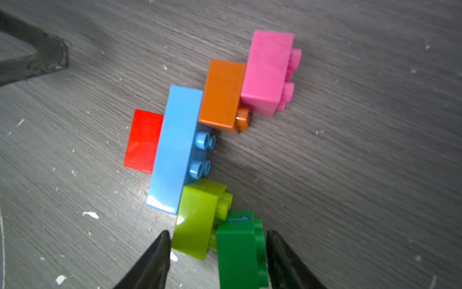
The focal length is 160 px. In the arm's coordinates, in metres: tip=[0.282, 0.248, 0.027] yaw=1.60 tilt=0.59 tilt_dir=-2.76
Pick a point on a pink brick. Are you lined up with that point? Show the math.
Pink brick: at (267, 92)
Where the gripper would land: (225, 238)
Gap right in the image ≈ 0.024 m
Gap up in the image ≈ 0.073 m
Image right, in the arm's axes = (cos(yaw), sin(yaw)) = (cos(1.60), sin(1.60)) = (-0.029, 1.000)
Image up, in the arm's axes = (-sin(yaw), cos(yaw)) = (-1.000, -0.029)
Move = gap right × image right + gap up × image up = 0.024 × (-0.029, 1.000) + 0.073 × (-1.000, -0.029) = (-0.074, 0.022) m
Target = tip + move = (0.282, 0.248) + (-0.074, 0.022) = (0.208, 0.270) m
Distance to move = √((-0.074)² + 0.022²) = 0.077 m
Lined up (within 0.02 m)? 0.077 ≥ 0.02, so no
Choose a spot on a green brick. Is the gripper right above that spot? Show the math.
Green brick: at (241, 247)
Where the gripper would land: (225, 238)
Gap right in the image ≈ 0.012 m
Gap up in the image ≈ 0.005 m, after correcting for the viewing angle (in raw pixels, the point is below the landing spot)
Image right, in the arm's axes = (cos(yaw), sin(yaw)) = (cos(1.60), sin(1.60)) = (-0.029, 1.000)
Image up, in the arm's axes = (-sin(yaw), cos(yaw)) = (-1.000, -0.029)
Move = gap right × image right + gap up × image up = 0.012 × (-0.029, 1.000) + 0.005 × (-1.000, -0.029) = (-0.005, 0.012) m
Target = tip + move = (0.282, 0.248) + (-0.005, 0.012) = (0.277, 0.260) m
Distance to move = √((-0.005)² + 0.012²) = 0.013 m
Lined up (within 0.02 m)? 0.013 < 0.02, so yes
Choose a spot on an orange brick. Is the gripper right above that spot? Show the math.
Orange brick: at (223, 113)
Where the gripper would land: (225, 238)
Gap right in the image ≈ 0.003 m
Gap up in the image ≈ 0.064 m
Image right, in the arm's axes = (cos(yaw), sin(yaw)) = (cos(1.60), sin(1.60)) = (-0.029, 1.000)
Image up, in the arm's axes = (-sin(yaw), cos(yaw)) = (-1.000, -0.029)
Move = gap right × image right + gap up × image up = 0.003 × (-0.029, 1.000) + 0.064 × (-1.000, -0.029) = (-0.064, 0.001) m
Target = tip + move = (0.282, 0.248) + (-0.064, 0.001) = (0.218, 0.249) m
Distance to move = √((-0.064)² + 0.001²) = 0.064 m
Lined up (within 0.02 m)? 0.064 ≥ 0.02, so no
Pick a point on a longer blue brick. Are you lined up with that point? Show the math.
Longer blue brick: at (186, 140)
Where the gripper would land: (225, 238)
Gap right in the image ≈ -0.016 m
Gap up in the image ≈ 0.051 m
Image right, in the arm's axes = (cos(yaw), sin(yaw)) = (cos(1.60), sin(1.60)) = (-0.029, 1.000)
Image up, in the arm's axes = (-sin(yaw), cos(yaw)) = (-1.000, -0.029)
Move = gap right × image right + gap up × image up = -0.016 × (-0.029, 1.000) + 0.051 × (-1.000, -0.029) = (-0.051, -0.017) m
Target = tip + move = (0.282, 0.248) + (-0.051, -0.017) = (0.231, 0.231) m
Distance to move = √((-0.051)² + (-0.017)²) = 0.054 m
Lined up (within 0.02 m)? 0.054 ≥ 0.02, so no
